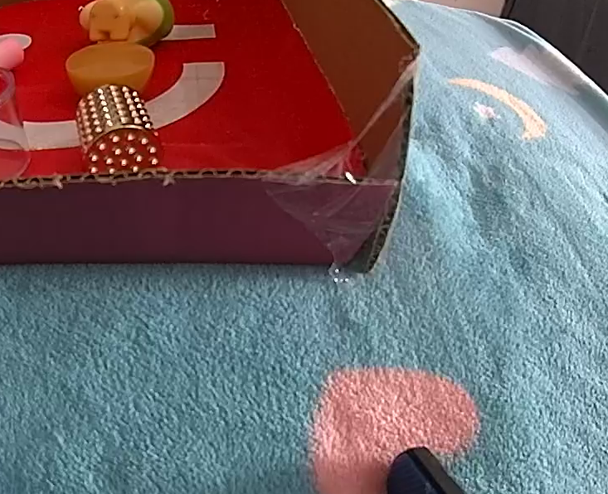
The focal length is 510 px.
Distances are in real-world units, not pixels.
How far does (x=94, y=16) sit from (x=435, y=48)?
215 mm

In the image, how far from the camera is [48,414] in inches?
4.05

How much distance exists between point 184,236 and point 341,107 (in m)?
0.070

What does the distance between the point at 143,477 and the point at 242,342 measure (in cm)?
4.4

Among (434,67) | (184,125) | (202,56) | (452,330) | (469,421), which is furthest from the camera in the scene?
(434,67)

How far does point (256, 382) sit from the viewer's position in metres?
0.121

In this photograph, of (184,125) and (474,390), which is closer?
(474,390)

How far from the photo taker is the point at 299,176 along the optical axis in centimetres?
11.0

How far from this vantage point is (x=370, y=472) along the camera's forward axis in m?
0.110

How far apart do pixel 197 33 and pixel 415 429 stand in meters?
0.234

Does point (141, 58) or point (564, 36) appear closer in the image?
point (141, 58)

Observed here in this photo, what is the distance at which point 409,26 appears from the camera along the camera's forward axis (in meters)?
0.345

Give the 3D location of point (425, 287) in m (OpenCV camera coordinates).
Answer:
(0.038, 0.012, 0.155)

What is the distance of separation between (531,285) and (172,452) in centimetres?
13.0

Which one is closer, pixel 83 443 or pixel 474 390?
pixel 83 443

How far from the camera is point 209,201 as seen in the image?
0.114m

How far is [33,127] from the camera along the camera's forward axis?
0.584 feet

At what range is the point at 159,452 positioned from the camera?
103 millimetres

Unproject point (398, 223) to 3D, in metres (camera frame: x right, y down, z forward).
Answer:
(0.033, -0.008, 0.174)

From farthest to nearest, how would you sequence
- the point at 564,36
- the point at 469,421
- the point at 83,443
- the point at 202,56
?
the point at 564,36, the point at 202,56, the point at 469,421, the point at 83,443

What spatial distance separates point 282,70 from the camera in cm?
21.1

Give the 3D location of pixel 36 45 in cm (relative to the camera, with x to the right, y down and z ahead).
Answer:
(-14.0, -11.8, 23.9)

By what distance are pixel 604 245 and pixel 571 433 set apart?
102mm
